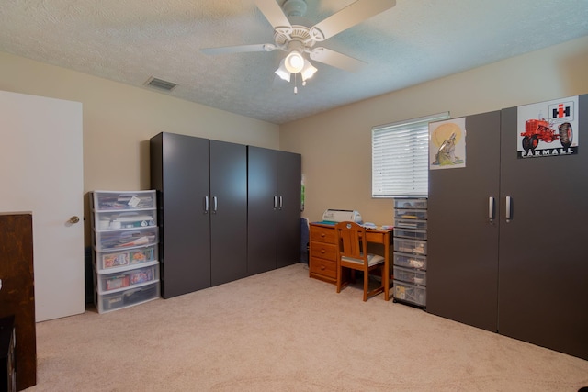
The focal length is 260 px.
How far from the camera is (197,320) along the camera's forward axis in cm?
248

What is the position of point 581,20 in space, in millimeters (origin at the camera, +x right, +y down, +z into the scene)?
(2246, -1373, 2014)

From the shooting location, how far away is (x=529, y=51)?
8.10 feet

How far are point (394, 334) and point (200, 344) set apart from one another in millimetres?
1630

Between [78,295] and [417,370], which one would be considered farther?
[78,295]

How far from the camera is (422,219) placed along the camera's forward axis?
8.91ft

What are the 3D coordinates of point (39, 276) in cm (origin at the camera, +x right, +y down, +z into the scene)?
(-238, 76, 241)

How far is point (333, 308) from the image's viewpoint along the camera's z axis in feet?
9.05

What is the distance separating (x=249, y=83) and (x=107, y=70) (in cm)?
152

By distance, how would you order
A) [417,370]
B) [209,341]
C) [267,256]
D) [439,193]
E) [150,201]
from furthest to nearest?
1. [267,256]
2. [150,201]
3. [439,193]
4. [209,341]
5. [417,370]

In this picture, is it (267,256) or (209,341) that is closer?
(209,341)

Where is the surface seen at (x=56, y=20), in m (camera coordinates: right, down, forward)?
(-1.84, -1.36, 1.99)

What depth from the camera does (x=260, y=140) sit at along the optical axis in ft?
15.4

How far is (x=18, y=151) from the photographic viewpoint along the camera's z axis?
231 cm

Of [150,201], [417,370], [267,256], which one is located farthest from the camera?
[267,256]

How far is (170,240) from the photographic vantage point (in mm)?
3051

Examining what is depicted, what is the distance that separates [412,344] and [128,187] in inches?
137

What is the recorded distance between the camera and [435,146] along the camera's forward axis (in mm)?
2590

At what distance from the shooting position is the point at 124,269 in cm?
277

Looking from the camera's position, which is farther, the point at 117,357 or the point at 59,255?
the point at 59,255

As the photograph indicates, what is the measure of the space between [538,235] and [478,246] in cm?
42

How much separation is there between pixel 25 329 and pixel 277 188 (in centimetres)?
311

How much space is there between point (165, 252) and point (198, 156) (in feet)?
4.05
